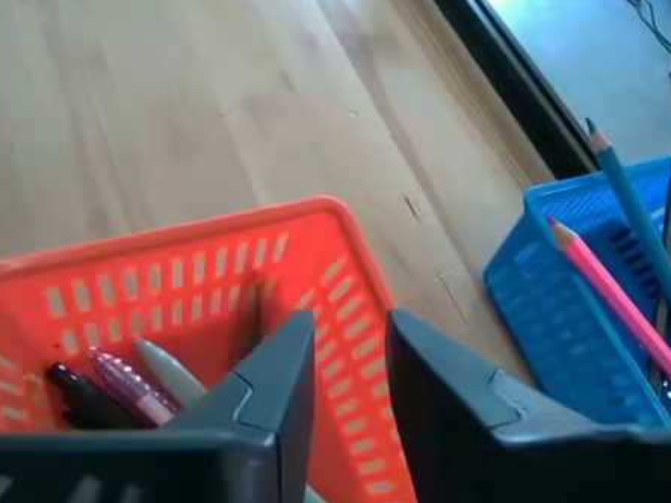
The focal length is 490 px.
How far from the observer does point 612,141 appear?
1878mm

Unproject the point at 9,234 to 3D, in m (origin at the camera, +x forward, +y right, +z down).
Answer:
(0.176, -0.122, -0.006)

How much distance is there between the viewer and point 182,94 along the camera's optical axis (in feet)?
0.768

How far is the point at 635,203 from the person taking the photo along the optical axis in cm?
21.6

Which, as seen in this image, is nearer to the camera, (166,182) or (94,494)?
(94,494)

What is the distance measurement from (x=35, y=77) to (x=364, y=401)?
0.199 meters

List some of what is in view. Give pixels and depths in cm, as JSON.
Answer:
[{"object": "orange bin", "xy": [165, 299], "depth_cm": 16.0}]

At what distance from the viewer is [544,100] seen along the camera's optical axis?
0.303 meters

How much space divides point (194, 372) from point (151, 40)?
0.173 metres

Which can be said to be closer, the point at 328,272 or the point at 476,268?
the point at 328,272

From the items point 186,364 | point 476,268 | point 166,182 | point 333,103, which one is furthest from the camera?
point 333,103

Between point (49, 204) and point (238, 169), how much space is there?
0.264ft

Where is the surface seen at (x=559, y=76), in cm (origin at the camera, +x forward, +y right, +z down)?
(194.9, 87.9, -69.0)

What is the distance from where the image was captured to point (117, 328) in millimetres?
160

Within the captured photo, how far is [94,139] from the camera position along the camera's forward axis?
0.678ft

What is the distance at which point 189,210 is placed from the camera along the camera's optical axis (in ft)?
0.678

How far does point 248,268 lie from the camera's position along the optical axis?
0.169 meters

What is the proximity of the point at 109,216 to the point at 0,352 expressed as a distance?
8.4 centimetres
